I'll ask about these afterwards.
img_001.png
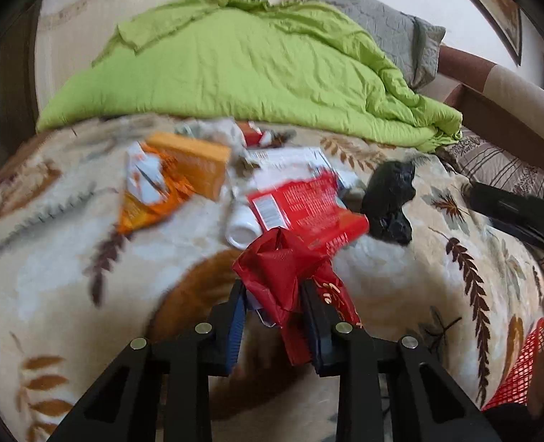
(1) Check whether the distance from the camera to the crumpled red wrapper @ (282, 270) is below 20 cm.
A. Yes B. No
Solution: A
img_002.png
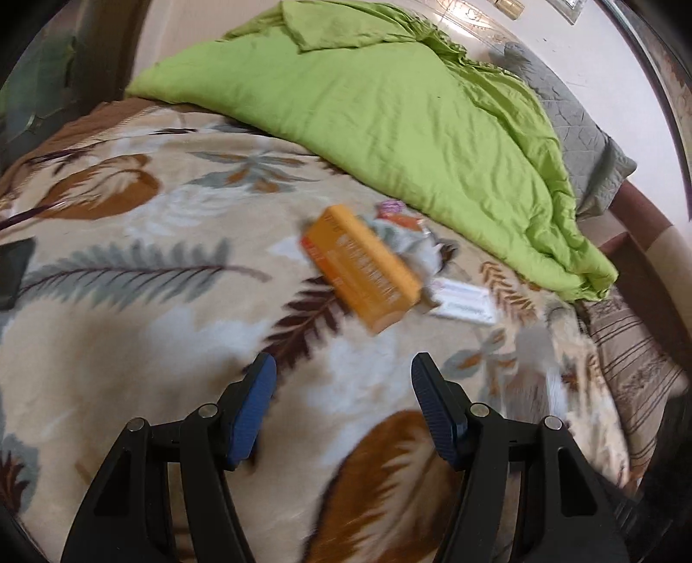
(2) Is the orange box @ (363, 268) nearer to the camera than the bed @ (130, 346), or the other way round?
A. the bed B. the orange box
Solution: A
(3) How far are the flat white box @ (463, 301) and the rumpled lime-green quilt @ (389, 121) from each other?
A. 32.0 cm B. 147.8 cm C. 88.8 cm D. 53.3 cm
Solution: A
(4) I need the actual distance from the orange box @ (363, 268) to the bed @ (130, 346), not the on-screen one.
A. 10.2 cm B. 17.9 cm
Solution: B
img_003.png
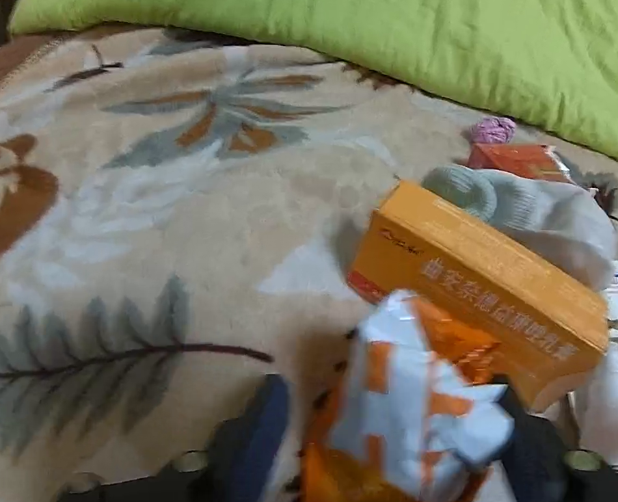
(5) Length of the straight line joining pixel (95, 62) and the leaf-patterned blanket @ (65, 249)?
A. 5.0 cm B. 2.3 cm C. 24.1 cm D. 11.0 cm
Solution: C
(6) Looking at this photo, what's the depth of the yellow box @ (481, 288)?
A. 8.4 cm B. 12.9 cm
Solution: B
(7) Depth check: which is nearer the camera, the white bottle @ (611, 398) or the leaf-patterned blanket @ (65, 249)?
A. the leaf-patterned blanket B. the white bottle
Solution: B
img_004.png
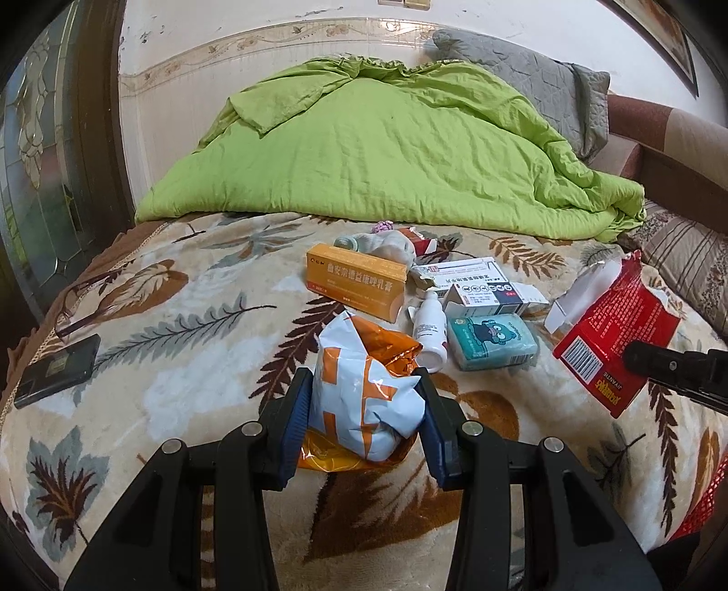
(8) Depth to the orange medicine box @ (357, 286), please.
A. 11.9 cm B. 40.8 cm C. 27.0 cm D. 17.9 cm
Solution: C
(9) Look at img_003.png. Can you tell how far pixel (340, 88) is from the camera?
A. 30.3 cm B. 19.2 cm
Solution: A
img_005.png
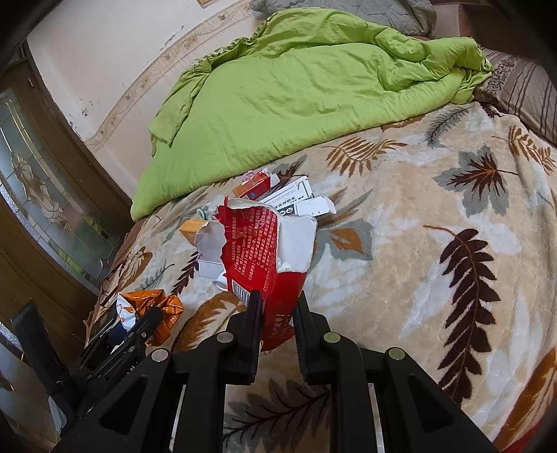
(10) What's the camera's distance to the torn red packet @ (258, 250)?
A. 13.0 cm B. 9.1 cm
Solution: A
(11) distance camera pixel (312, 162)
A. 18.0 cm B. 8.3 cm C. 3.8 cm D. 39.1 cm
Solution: D
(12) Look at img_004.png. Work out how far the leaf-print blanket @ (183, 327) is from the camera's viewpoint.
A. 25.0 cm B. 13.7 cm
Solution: A
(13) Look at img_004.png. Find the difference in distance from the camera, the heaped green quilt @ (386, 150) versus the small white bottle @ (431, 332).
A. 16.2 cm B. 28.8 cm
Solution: B
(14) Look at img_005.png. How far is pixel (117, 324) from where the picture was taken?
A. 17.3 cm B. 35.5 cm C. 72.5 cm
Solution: A
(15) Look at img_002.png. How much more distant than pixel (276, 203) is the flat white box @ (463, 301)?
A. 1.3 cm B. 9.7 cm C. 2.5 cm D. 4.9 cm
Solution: D
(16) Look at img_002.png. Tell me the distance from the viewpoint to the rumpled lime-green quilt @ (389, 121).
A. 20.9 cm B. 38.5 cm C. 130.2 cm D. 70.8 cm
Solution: B
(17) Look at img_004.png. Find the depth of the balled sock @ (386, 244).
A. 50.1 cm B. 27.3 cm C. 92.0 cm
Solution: B
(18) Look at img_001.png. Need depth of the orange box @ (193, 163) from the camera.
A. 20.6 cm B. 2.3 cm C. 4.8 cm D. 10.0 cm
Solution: A
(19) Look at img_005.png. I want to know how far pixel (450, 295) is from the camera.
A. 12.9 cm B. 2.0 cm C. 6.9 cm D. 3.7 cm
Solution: A
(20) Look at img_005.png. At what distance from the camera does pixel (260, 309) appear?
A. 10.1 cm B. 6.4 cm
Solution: A
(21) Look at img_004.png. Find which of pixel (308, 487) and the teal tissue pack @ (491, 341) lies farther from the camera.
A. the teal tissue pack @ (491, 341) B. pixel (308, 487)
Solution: A
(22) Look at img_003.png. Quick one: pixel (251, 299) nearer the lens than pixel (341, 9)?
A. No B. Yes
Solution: B
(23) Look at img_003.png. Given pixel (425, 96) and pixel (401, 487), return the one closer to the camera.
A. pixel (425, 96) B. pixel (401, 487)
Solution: B
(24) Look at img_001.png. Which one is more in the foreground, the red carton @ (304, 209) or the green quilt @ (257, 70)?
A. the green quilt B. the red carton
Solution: B
